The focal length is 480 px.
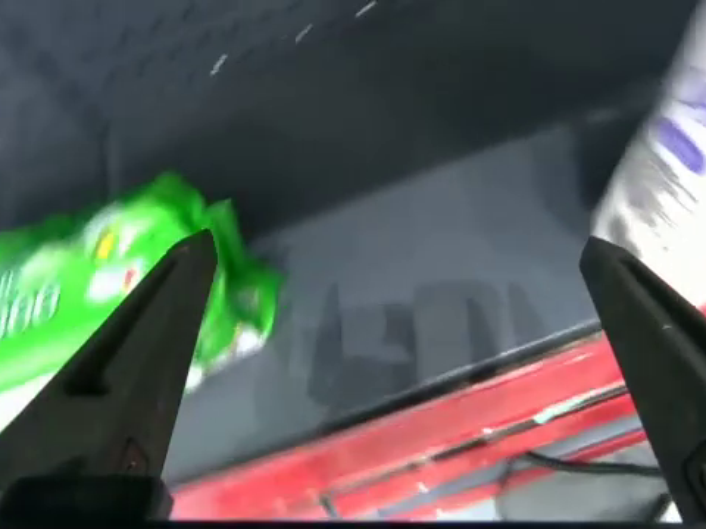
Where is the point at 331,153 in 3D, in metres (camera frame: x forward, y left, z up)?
(0.376, 0.016, 0.085)

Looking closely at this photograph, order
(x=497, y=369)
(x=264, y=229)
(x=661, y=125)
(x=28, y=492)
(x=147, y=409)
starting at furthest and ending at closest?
(x=264, y=229)
(x=497, y=369)
(x=661, y=125)
(x=147, y=409)
(x=28, y=492)

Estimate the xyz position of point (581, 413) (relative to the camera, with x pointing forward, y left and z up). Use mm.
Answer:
(276, -133, -87)

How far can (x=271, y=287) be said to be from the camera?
0.323 m

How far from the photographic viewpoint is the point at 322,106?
39.8 cm

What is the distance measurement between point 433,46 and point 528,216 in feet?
0.547

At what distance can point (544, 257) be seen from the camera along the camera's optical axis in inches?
11.61

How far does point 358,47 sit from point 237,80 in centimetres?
11.2

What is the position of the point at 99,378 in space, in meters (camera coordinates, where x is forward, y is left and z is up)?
(0.083, 0.043, -0.019)

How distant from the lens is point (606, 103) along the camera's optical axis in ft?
1.082

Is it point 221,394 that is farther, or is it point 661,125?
point 221,394

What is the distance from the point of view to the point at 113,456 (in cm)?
7.4

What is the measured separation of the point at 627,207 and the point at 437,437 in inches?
6.37

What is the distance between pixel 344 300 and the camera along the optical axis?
1.037 ft

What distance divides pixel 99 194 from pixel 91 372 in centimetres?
39.5

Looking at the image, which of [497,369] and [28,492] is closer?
[28,492]

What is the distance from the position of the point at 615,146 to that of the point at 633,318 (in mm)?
258

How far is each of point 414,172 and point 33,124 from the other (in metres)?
0.343

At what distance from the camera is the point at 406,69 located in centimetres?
38.5

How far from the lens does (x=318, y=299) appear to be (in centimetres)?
32.2

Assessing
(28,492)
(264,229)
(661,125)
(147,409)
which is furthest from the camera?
(264,229)

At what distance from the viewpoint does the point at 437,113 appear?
36.1cm

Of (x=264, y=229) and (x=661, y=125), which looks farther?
(x=264, y=229)
